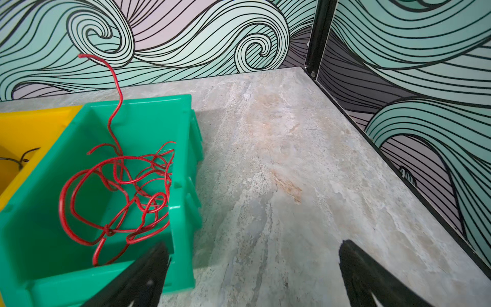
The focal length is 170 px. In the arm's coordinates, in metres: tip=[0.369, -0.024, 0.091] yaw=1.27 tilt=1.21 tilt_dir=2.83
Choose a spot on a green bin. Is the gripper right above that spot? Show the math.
Green bin: at (50, 276)
Spot straight below the gripper: (249, 279)
Gap right in the image ≈ -0.149 m
Gap up in the image ≈ -0.002 m
Image right, in the arm's axes = (cos(yaw), sin(yaw)) = (cos(1.27), sin(1.27)) = (0.296, 0.955)
Image up, in the arm's axes = (-sin(yaw), cos(yaw)) = (-0.955, 0.296)
Move = gap right × image right + gap up × image up = -0.149 × (0.296, 0.955) + (-0.002) × (-0.955, 0.296) = (-0.042, -0.143) m
Goal = tip + move = (0.369, -0.024) + (-0.042, -0.143) = (0.327, -0.167) m
Distance to move = √((-0.042)² + (-0.143)²) = 0.149 m
Lined up (within 0.02 m)? 0.149 ≥ 0.02, so no
